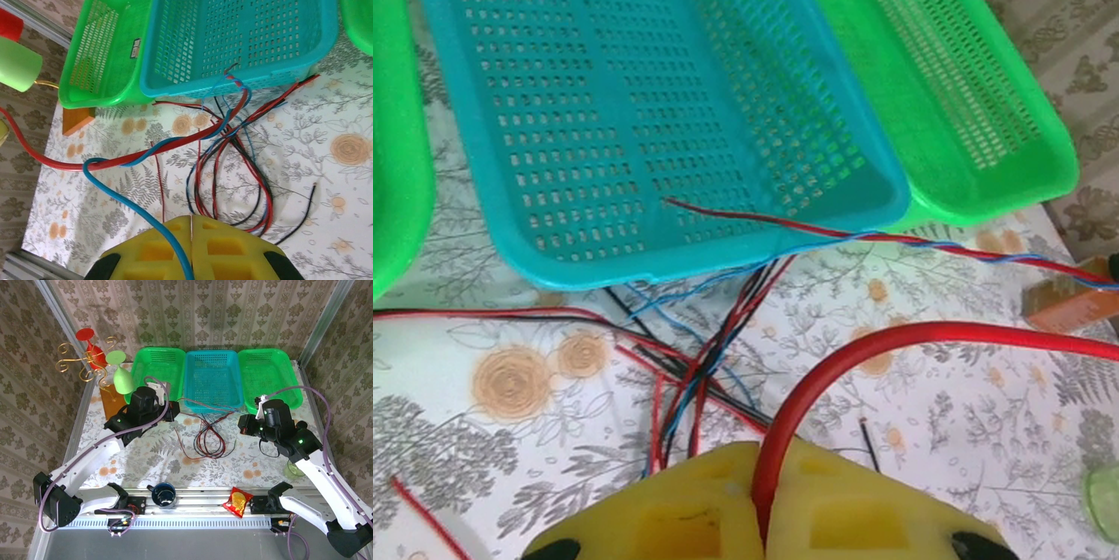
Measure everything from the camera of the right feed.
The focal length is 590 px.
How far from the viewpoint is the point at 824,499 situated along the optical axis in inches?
2.87

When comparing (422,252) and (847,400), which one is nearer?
(422,252)

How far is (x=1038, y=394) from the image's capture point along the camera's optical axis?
531mm

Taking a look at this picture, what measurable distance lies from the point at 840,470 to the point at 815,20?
1.302 ft

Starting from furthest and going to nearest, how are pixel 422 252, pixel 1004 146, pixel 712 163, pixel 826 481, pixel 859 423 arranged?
pixel 1004 146 → pixel 712 163 → pixel 859 423 → pixel 422 252 → pixel 826 481

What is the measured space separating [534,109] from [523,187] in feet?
0.21

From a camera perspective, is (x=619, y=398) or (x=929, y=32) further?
(x=929, y=32)

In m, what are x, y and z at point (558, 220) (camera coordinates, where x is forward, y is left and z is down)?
(0.372, 0.119, -0.038)

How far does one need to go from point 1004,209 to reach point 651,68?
0.30 meters

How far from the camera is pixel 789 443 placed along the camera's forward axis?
0.270ft

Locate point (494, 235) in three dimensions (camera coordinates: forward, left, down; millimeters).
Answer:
(243, 104, -18)

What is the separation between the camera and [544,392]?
0.33 meters

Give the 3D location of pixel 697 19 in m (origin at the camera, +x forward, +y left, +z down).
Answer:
(0.493, 0.042, -0.224)

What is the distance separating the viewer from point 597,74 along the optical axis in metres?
0.43

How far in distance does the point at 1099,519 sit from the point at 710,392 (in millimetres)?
364

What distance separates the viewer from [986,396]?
0.50m

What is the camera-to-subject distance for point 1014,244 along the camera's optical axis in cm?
61.0

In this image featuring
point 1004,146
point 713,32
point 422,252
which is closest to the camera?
point 422,252

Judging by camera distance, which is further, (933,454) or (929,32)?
(929,32)

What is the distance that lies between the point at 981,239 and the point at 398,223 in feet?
1.69

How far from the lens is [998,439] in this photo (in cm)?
48.4

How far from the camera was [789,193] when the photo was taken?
17.49 inches
